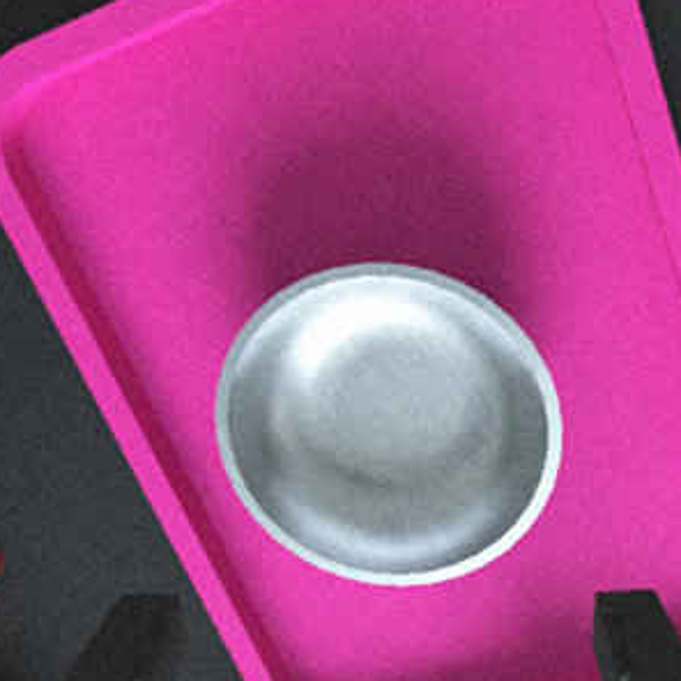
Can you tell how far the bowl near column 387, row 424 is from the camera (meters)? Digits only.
0.23
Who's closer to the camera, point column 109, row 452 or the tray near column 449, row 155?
tray near column 449, row 155
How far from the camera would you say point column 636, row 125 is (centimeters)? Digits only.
19
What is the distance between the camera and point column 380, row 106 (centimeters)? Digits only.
21
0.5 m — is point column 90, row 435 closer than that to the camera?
yes
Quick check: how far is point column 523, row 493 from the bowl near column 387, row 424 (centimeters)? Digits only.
4
